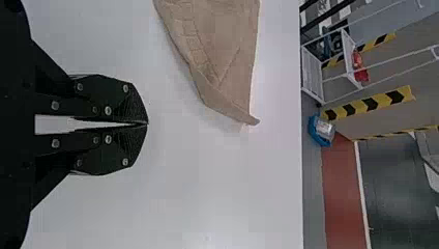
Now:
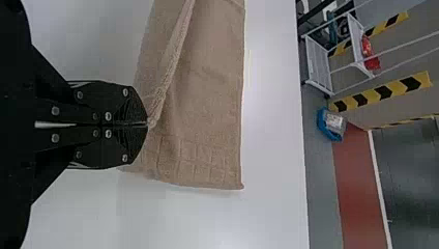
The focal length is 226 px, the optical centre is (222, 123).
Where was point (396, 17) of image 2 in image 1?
[384, 36]
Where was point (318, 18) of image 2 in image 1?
[314, 32]
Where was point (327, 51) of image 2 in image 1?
[321, 62]
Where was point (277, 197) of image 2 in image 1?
[278, 154]
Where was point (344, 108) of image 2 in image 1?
[334, 117]
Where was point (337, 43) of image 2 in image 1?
[330, 56]
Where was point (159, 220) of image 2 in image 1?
[186, 146]
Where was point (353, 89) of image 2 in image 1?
[343, 100]
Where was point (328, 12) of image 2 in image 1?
[324, 28]
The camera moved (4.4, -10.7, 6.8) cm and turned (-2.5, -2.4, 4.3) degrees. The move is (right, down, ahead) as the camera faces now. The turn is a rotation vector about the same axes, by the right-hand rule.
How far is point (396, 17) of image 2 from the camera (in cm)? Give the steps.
Same point in image 1: (384, 36)
Lens distortion: small
Without the rotation = (384, 36) rotated by (2.5, 2.4, -4.3) degrees = (394, 9)
Disparity in y = 9 - 17 = -8 px, too small to triangulate
Depth ≈ 198.3 cm
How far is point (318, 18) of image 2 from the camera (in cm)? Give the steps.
Same point in image 1: (314, 32)
Lens distortion: small
Without the rotation = (314, 32) rotated by (2.5, 2.4, -4.3) degrees = (319, 11)
Disparity in y = 11 - 18 = -7 px, too small to triangulate
Depth ≈ 259.3 cm
